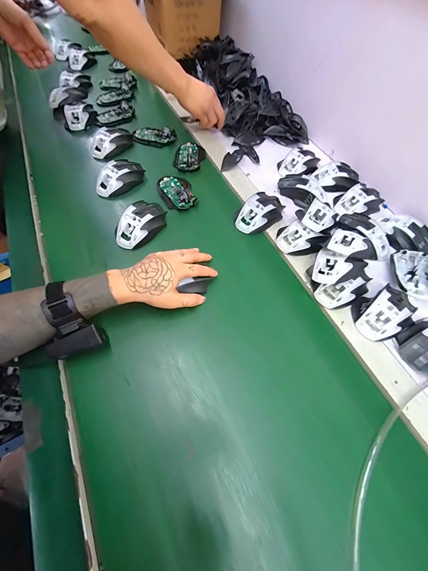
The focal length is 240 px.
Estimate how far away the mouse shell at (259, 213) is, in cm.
49.2
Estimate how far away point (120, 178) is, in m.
0.51
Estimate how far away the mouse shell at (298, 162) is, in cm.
57.7
